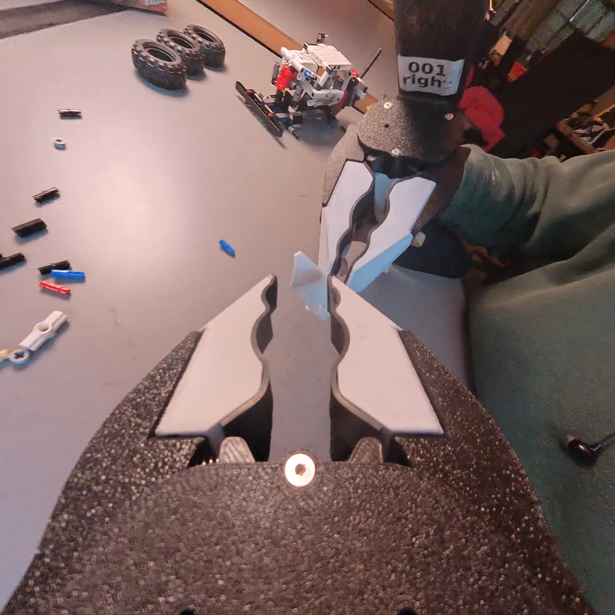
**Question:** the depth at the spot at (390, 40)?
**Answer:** 92.6 centimetres

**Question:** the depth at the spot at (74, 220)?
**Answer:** 19.2 centimetres

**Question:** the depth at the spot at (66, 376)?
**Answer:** 14.9 centimetres

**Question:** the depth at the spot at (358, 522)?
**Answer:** 4.5 centimetres

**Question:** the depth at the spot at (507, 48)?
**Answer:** 312.1 centimetres

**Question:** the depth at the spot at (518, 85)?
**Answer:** 99.3 centimetres

